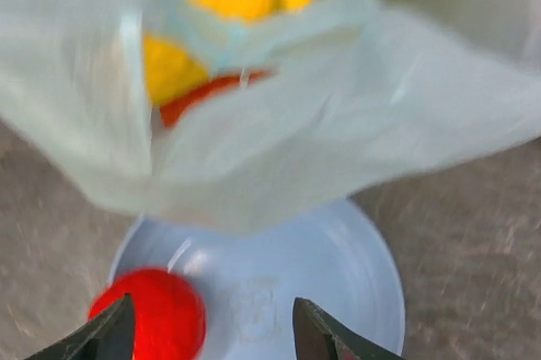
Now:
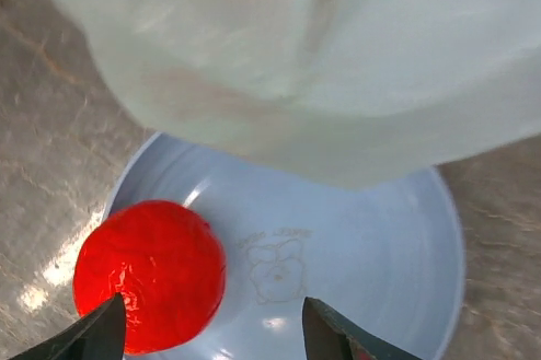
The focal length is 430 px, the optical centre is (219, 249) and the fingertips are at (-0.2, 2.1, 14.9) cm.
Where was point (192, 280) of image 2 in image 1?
[174, 327]
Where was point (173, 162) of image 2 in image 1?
[159, 238]
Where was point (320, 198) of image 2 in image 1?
[280, 251]
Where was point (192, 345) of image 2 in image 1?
out of view
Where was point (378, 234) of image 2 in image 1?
[332, 274]
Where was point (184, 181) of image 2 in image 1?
[169, 252]
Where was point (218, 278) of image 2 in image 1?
[195, 323]
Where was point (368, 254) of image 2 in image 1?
[327, 292]
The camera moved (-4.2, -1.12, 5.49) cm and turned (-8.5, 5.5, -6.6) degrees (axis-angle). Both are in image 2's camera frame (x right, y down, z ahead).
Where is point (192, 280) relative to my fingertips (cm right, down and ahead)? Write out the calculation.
Same point in image 1: (174, 327)
Lens distortion: small
Corrected for the turn = (174, 327) rotated by (8.5, -5.5, 6.6) degrees = (128, 255)
Disparity in x = 128 - 192 = -64 px
Pixels from centre = 128 - 219 = -91 px
Depth = (focal length · move right - pixels from centre · move ahead) / disparity = (430 · (-4.2) - (-91) · 5.49) / (-64) = (-1806 - (-499.59)) / (-64) = -1306.41 / (-64) = 20.4 cm
Right of the camera = (x - centre x) · depth / focal length = (192 - 219) · 20.4 / 430 = -1.3 cm
Down from the camera = (y - centre y) · depth / focal length = (280 - 249) · 20.4 / 430 = 1.5 cm
From the fingertips = (right, down, depth) - fingertips = (-1.3, 1.5, 20.4) - (-0.2, 2.1, 14.9) = (-1.1, -0.6, 5.5) cm
Between the fingers? no
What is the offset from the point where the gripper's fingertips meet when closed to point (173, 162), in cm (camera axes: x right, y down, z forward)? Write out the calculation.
Same point in image 1: (159, 238)
Lens distortion: small
Corrected for the turn = (159, 238) rotated by (8.5, -5.5, 6.6) degrees = (120, 163)
Disparity in x = 120 - 173 = -53 px
Pixels from centre = 120 - 219 = -99 px
Depth = (focal length · move right - pixels from centre · move ahead) / disparity = (430 · (-4.2) - (-99) · 5.49) / (-53) = (-1806 - (-543.51)) / (-53) = -1262.49 / (-53) = 23.8 cm
Right of the camera = (x - centre x) · depth / focal length = (173 - 219) · 23.8 / 430 = -2.5 cm
Down from the camera = (y - centre y) · depth / focal length = (162 - 249) · 23.8 / 430 = -4.8 cm
From the fingertips = (right, down, depth) - fingertips = (-2.5, -4.8, 23.8) - (-0.2, 2.1, 14.9) = (-2.3, -6.9, 8.9) cm
Between the fingers? no
